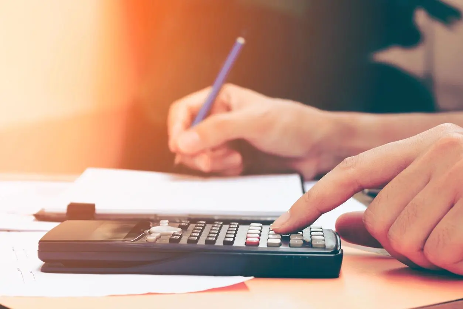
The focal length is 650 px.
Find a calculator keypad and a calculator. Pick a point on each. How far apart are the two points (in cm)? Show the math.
Calculator keypad: at (232, 235), depth ≈ 30.4 cm
Calculator: at (191, 250), depth ≈ 29.0 cm
Gap across the image ≈ 1.9 cm
Depth gap = 30.4 - 29.0 = 1.4 cm
Straight-line distance = √(gap across the image² + depth gap²) = √(1.9² + 1.4²) = 2.4 cm
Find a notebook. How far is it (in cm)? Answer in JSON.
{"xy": [173, 196], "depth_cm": 42.0}
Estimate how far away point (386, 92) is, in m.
0.619
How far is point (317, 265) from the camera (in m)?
0.284
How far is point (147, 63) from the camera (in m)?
0.628
